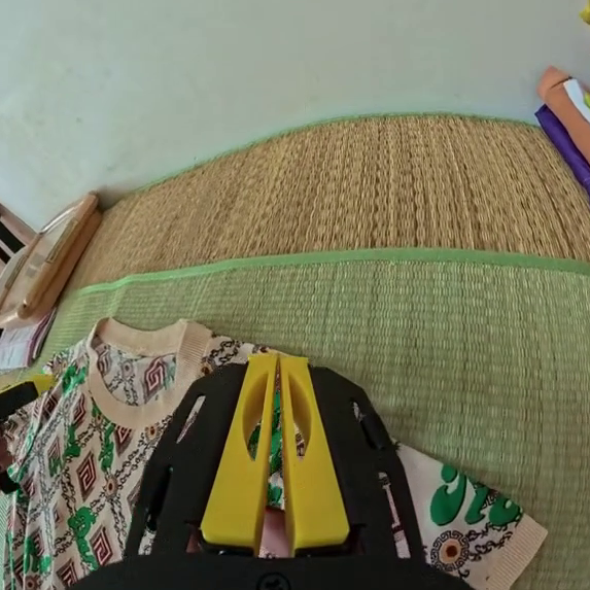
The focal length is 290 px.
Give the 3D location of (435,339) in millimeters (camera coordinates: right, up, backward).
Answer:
(102, -28, -196)

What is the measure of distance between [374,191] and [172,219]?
0.965 feet

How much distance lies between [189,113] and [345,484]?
21.97 inches

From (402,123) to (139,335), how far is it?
1.437 ft

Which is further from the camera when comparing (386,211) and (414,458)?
(386,211)

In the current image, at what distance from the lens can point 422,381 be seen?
183 mm

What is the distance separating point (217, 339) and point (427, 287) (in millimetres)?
185

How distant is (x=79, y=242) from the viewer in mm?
525

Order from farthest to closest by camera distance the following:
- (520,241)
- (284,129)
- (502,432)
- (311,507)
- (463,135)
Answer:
1. (284,129)
2. (463,135)
3. (520,241)
4. (502,432)
5. (311,507)

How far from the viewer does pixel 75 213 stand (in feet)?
1.82

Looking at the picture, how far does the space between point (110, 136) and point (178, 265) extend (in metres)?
0.39

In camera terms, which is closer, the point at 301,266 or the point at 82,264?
the point at 301,266

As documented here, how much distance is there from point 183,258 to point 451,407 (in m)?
0.33

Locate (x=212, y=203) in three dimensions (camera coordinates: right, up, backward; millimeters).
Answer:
(-115, 135, -404)

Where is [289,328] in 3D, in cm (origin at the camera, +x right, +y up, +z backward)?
(-0.4, -2.8, -24.4)

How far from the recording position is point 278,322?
252mm

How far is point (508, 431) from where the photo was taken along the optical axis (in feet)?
0.47

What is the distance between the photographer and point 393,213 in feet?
0.91

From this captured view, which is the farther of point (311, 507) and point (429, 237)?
point (429, 237)

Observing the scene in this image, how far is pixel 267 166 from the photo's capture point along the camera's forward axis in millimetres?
407

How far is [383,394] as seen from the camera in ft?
0.61

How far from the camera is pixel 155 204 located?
486mm

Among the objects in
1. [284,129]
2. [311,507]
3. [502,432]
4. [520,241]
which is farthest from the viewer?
[284,129]
